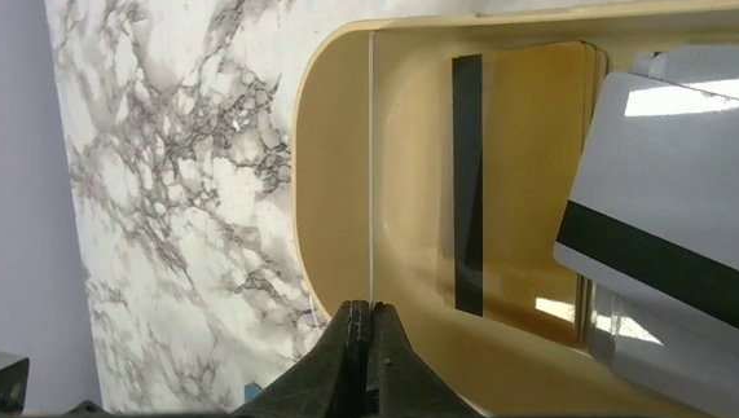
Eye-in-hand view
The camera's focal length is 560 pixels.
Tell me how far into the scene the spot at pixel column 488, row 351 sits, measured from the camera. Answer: The depth is 17.9 cm.
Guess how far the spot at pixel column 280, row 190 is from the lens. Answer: It's roughly 30.2 cm from the lens.
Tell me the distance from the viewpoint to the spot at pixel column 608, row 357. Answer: Somewhere near 15.2 cm.
